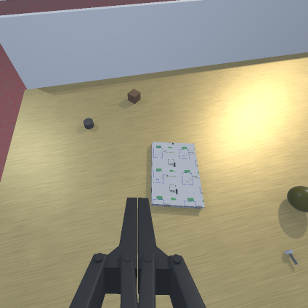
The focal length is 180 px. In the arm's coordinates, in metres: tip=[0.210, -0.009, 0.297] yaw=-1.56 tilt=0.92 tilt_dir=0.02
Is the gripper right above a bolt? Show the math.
Bolt: at (291, 256)
Spot straight below the gripper: (138, 249)
Error right in the image ≈ 0.306 m
Error up in the image ≈ -0.008 m
Image right, in the arm's axes = (cos(yaw), sin(yaw)) = (cos(-1.56), sin(-1.56)) = (0.011, -1.000)
Image up, in the arm's axes = (-sin(yaw), cos(yaw)) = (1.000, 0.011)
Move = error right * image right + error up * image up = 0.306 * (0.011, -1.000) + (-0.008) * (1.000, 0.011) = (-0.005, -0.306) m
Goal = tip + move = (0.210, -0.009) + (-0.005, -0.306) = (0.205, -0.315) m
Distance to move = sqrt((-0.005)^2 + (-0.306)^2) = 0.306 m
Lined up (within 0.02 m)? 0.306 >= 0.02, so no
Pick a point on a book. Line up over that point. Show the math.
Book: at (175, 176)
Spot straight below the gripper: (138, 249)
Error right in the image ≈ 0.095 m
Error up in the image ≈ 0.160 m
Image right, in the arm's axes = (cos(yaw), sin(yaw)) = (cos(-1.56), sin(-1.56)) = (0.011, -1.000)
Image up, in the arm's axes = (-sin(yaw), cos(yaw)) = (1.000, 0.011)
Move = error right * image right + error up * image up = 0.095 * (0.011, -1.000) + 0.160 * (1.000, 0.011) = (0.161, -0.093) m
Goal = tip + move = (0.210, -0.009) + (0.161, -0.093) = (0.371, -0.102) m
Distance to move = sqrt(0.161^2 + (-0.093)^2) = 0.186 m
Lined up already (within 0.02 m)? 0.186 >= 0.02, so no
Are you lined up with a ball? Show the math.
Ball: at (304, 199)
Spot straight below the gripper: (138, 249)
Error right in the image ≈ 0.357 m
Error up in the image ≈ 0.092 m
Image right, in the arm's axes = (cos(yaw), sin(yaw)) = (cos(-1.56), sin(-1.56)) = (0.011, -1.000)
Image up, in the arm's axes = (-sin(yaw), cos(yaw)) = (1.000, 0.011)
Move = error right * image right + error up * image up = 0.357 * (0.011, -1.000) + 0.092 * (1.000, 0.011) = (0.096, -0.356) m
Goal = tip + move = (0.210, -0.009) + (0.096, -0.356) = (0.306, -0.365) m
Distance to move = sqrt(0.096^2 + (-0.356)^2) = 0.369 m
Lined up (within 0.02 m)? 0.369 >= 0.02, so no
